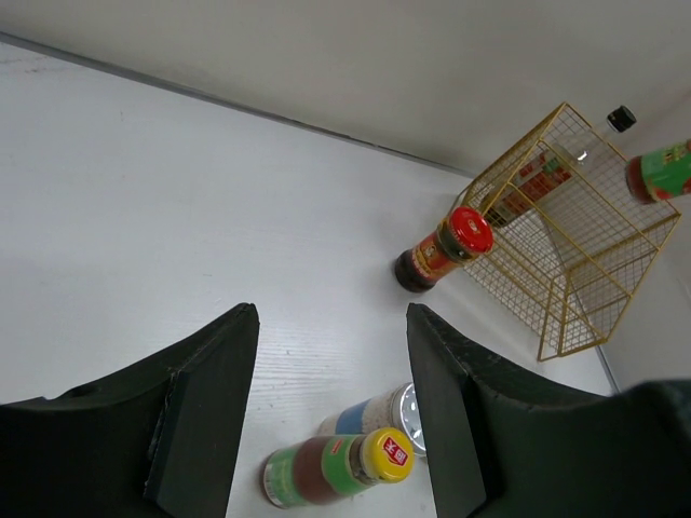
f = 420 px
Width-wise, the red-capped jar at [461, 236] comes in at 2.1 in.
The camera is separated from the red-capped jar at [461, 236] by 19.9 in.
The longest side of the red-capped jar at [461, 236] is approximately 5.5 in.
